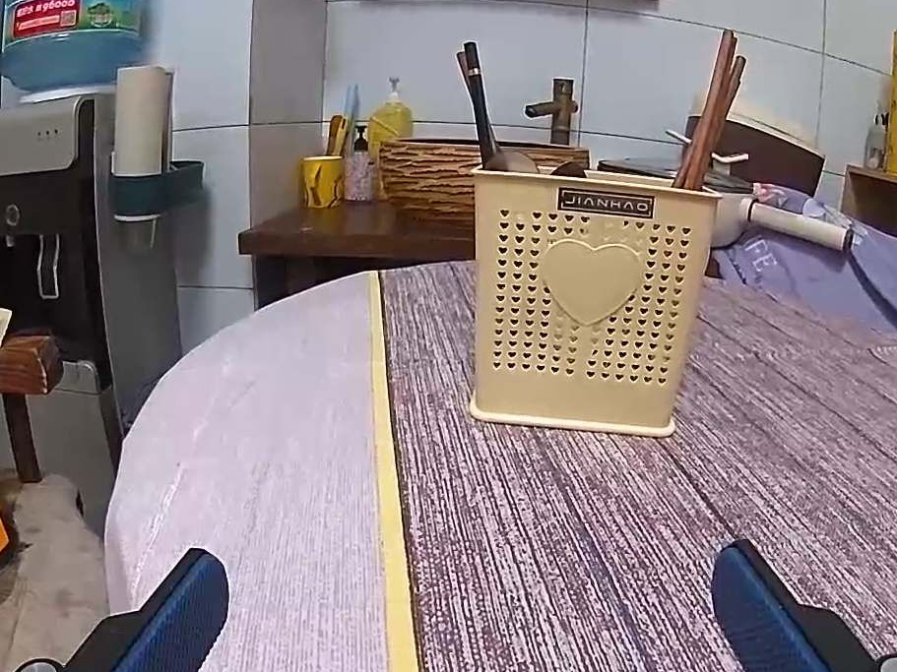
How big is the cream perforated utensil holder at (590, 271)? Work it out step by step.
Actual span ≈ 13.0 cm
Opposite edges: (477, 293), (695, 311)
Apparent span = √((695 − 477)² + (311 − 293)²) = 219 px
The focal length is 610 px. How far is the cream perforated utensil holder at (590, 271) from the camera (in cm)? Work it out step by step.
Distance = focal length × actual span ÷ apparent span = 610 × 13.0 ÷ 219 = 36.2 cm
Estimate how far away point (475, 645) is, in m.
0.22
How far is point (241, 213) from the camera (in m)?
1.00
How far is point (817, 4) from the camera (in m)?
1.08
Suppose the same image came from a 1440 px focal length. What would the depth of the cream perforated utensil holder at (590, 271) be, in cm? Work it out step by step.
Distance = focal length × actual span ÷ apparent span = 1440 × 13.0 ÷ 219 = 85.5 cm
